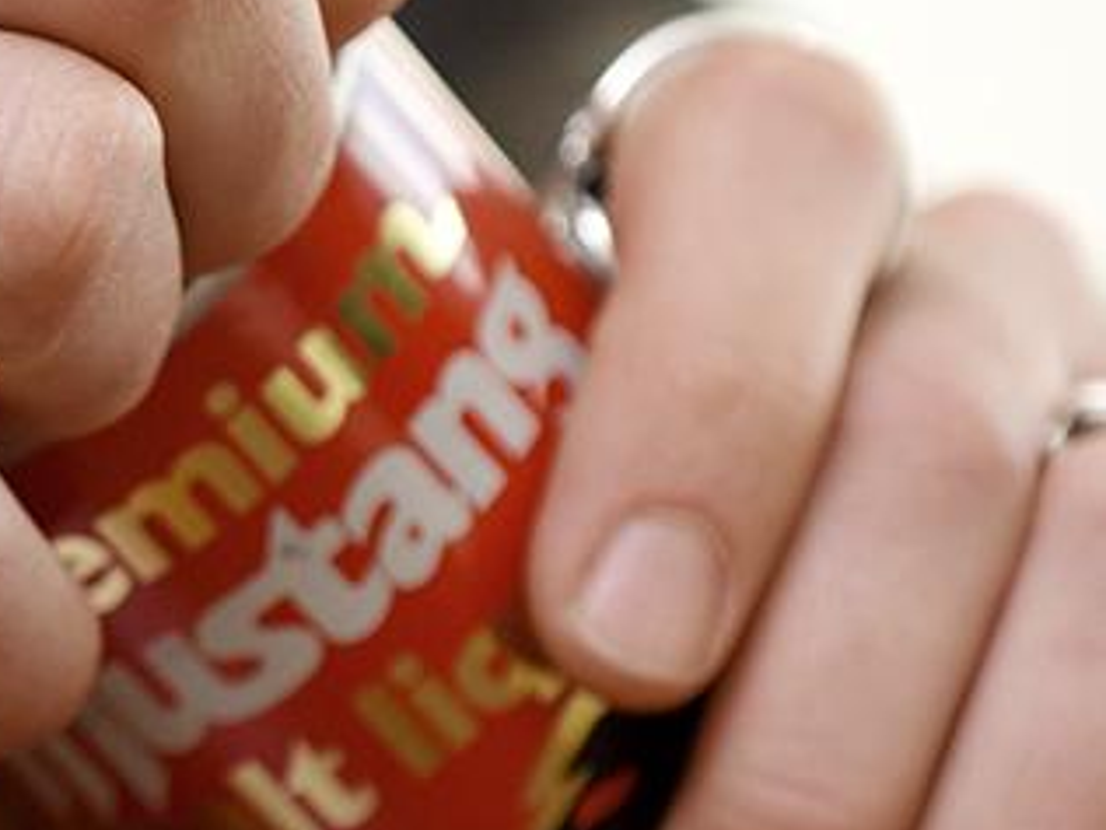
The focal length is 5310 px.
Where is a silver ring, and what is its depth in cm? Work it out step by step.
Position in the image: (610, 106)
Opposite edges: (540, 211), (775, 15)
Apparent span = √((775 − 540)² + (211 − 15)²) = 306 px
Physical span ≈ 2.1 cm
Distance = focal length × physical span / apparent span = 5310 × 2.1 / 306 = 36.4 cm
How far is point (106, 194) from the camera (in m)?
0.30
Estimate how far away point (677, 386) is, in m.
0.33
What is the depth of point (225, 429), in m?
0.32
